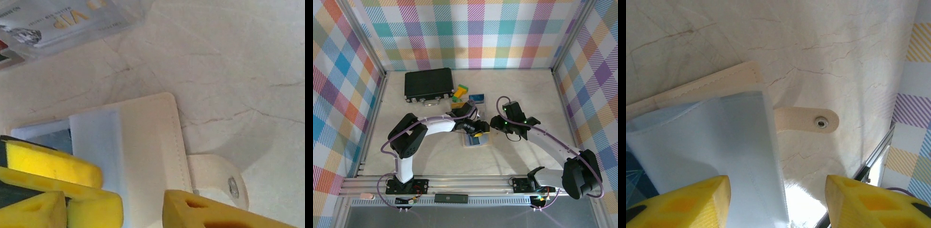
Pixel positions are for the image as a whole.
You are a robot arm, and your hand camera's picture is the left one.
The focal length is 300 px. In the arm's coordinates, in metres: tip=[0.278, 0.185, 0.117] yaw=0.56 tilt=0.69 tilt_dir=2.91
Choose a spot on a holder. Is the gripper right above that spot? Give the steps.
Holder: at (146, 141)
Where the gripper would land: (197, 153)
Gap right in the image: about -0.035 m
Gap up in the image: about 0.005 m
Image right, in the arm's axes = (cos(yaw), sin(yaw)) = (cos(0.56), sin(0.56)) = (0.847, 0.531)
Image up, in the arm's axes = (-sin(yaw), cos(yaw)) = (-0.531, 0.847)
Move = gap right * image right + gap up * image up = -0.035 * (0.847, 0.531) + 0.005 * (-0.531, 0.847) = (-0.032, -0.014) m
New position = tip + move = (0.278, 0.185) + (-0.032, -0.014) = (0.246, 0.171) m
Length of the move = sqrt((-0.032)^2 + (-0.014)^2) = 0.035 m
Lined up (within 0.02 m)? 0.035 >= 0.02, so no
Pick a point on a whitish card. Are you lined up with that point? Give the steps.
Whitish card: at (53, 16)
Where the gripper would land: (197, 153)
Gap right in the image: about -0.087 m
Gap up in the image: about 0.091 m
Image right, in the arm's axes = (cos(yaw), sin(yaw)) = (cos(0.56), sin(0.56)) = (0.847, 0.531)
Image up, in the arm's axes = (-sin(yaw), cos(yaw)) = (-0.531, 0.847)
Move = gap right * image right + gap up * image up = -0.087 * (0.847, 0.531) + 0.091 * (-0.531, 0.847) = (-0.122, 0.031) m
New position = tip + move = (0.278, 0.185) + (-0.122, 0.031) = (0.156, 0.216) m
Length of the move = sqrt((-0.122)^2 + 0.031^2) = 0.126 m
Lined up (within 0.02 m)? 0.126 >= 0.02, so no
